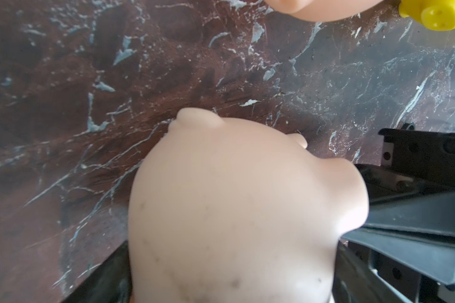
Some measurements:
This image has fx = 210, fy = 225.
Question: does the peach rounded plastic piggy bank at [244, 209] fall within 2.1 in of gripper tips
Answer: yes

